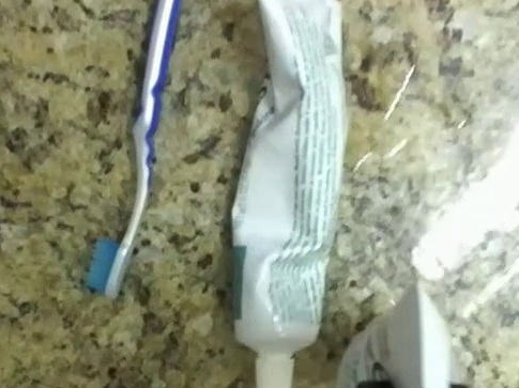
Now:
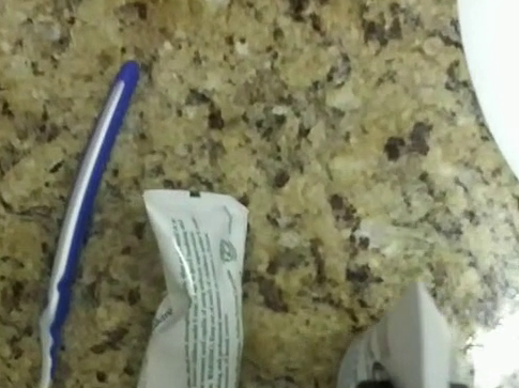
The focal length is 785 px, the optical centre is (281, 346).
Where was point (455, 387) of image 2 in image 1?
on the gripper
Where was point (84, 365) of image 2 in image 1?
[176, 176]
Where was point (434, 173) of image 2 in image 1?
out of view
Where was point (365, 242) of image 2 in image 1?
[458, 34]
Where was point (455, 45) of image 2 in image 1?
out of view
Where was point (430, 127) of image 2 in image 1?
out of view
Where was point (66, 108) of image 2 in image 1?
out of view
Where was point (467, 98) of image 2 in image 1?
out of view
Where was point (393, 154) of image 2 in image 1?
out of view
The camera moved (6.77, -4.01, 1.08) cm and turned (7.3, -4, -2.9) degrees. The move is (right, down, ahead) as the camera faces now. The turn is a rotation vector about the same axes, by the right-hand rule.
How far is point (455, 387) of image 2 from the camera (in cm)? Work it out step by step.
In image 1: it moves with the camera, so can't triangulate
Depth ≈ 16.2 cm
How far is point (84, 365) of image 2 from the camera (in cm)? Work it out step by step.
In image 1: (176, 176)
Lens distortion: small
Corrected for the turn = (176, 176) rotated by (-7.3, 4, 2.9) degrees = (239, 276)
Shift in x = 239 - 84 = 155 px
Pixels from centre = 239 - 281 = -42 px
Depth = (focal length × move right - pixels from centre × move ahead) / shift = (785 × 6.77 - (-42) × 1.08) / 155 = (5314.45 - (-45.36)) / 155 = 5359.81 / 155 = 34.6 cm
